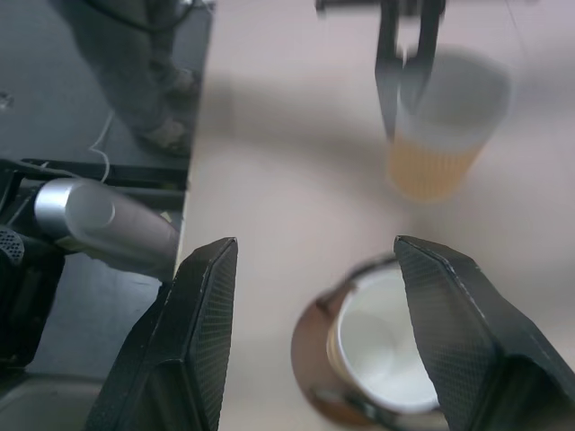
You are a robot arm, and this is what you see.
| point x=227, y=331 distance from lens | 3.3 in |
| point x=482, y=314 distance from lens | 2.5 in |
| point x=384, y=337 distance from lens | 11.3 in |
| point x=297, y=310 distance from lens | 11.5 in |
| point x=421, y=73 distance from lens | 8.0 in |
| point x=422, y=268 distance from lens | 3.3 in |
